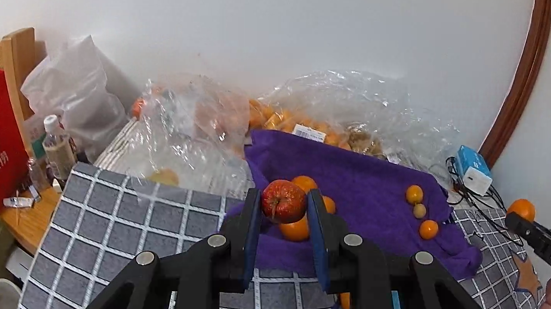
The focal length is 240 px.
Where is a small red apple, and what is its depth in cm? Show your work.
Pixel: (283, 200)
Edge pixels: (261, 201), (306, 201)
Size in the image = 306 - 261 = 45 px
Actual size ≈ 2.1 cm
Distance = focal length · actual size / size in the image = 240 · 2.1 / 45 = 11.2 cm
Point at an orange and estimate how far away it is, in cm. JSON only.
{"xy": [429, 228], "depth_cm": 28.9}
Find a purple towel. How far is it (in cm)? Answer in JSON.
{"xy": [367, 188], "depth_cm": 37.1}
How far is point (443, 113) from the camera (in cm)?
52.4
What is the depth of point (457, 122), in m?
0.540
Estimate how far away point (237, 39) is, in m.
0.437
